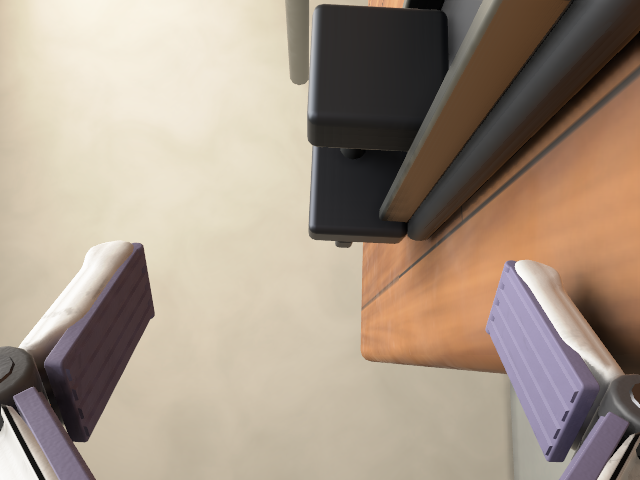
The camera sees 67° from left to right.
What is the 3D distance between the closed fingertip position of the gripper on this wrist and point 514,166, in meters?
0.09

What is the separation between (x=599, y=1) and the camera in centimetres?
10.1

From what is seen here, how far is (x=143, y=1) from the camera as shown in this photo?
2.41 m

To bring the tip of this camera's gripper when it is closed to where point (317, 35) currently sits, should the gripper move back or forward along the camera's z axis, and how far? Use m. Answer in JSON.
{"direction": "forward", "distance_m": 0.077}

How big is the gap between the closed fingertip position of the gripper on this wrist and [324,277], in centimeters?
198.2

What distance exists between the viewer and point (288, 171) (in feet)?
7.29

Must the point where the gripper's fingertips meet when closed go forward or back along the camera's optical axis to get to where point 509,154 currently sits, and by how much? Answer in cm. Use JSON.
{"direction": "forward", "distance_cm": 3.3}

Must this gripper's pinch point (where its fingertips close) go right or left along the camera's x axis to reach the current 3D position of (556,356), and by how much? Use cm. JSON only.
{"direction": "right", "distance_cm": 4.9}

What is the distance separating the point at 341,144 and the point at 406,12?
0.07 m

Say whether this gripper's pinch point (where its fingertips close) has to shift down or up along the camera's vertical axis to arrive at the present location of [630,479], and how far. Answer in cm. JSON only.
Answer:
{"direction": "down", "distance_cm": 2.8}

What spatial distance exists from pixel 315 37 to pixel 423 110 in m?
0.06

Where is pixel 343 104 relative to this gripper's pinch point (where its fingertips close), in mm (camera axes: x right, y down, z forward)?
(9, -70, 69)

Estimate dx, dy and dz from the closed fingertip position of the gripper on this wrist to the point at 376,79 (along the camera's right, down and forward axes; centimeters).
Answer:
(2.3, -8.2, 7.2)

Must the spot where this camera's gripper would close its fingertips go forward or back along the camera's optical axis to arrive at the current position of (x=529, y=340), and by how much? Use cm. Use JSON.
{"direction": "back", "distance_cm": 2.2}

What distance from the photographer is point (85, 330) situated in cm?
10.0

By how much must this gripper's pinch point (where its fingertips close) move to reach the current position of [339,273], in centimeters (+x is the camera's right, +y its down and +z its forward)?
(8.5, 13.4, 198.2)

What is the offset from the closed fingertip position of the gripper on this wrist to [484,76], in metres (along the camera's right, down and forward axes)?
(0.046, -0.060, 0.003)

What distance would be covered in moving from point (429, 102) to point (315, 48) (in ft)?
0.18

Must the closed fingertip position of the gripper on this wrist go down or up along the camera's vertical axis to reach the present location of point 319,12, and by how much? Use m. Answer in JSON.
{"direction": "up", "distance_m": 0.114}

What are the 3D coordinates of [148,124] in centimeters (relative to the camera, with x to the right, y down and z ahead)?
(-80.1, -53.9, 225.9)
